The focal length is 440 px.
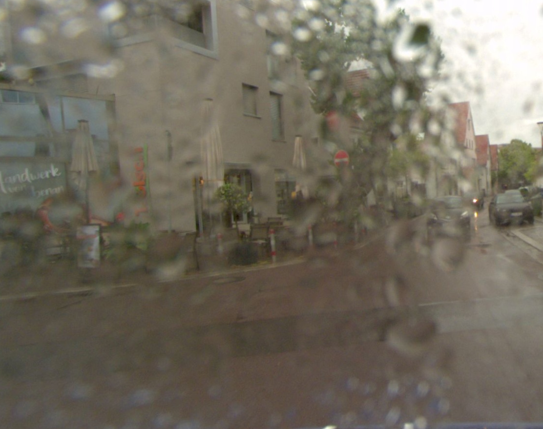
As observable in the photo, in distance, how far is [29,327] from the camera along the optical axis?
7815mm

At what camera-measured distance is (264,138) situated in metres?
21.4

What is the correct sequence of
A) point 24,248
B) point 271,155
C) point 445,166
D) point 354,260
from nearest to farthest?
point 354,260 < point 24,248 < point 271,155 < point 445,166

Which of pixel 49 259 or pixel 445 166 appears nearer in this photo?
pixel 49 259

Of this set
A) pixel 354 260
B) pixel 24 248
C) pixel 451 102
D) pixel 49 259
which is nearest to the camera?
pixel 354 260

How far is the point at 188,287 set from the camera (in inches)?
385

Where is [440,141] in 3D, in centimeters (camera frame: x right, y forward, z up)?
(1940, 4802, 846)

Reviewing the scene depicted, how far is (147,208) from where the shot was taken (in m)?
18.3

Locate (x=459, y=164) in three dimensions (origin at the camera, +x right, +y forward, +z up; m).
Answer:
(24.70, 54.30, 6.63)

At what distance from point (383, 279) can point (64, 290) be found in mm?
6207

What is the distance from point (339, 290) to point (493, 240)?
25.4 ft

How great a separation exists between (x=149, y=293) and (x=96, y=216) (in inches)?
340

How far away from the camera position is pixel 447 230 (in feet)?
51.4

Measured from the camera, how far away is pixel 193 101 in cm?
1810

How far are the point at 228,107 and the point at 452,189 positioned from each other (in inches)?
1581

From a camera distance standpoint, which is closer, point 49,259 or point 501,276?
point 501,276

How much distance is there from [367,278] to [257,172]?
12982 millimetres

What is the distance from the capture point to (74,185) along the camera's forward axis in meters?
17.7

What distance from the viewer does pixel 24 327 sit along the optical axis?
306 inches

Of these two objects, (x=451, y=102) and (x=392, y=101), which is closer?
(x=392, y=101)

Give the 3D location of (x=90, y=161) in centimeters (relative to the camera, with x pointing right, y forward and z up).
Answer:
(-500, 1567, 162)

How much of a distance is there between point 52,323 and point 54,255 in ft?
33.3

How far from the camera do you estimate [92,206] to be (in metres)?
18.0
